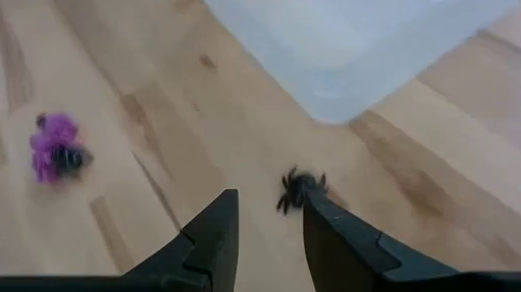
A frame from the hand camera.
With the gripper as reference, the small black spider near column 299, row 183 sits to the right.
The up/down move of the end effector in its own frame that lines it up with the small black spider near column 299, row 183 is 2.7cm down.
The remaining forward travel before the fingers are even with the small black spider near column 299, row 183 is 7.9cm.
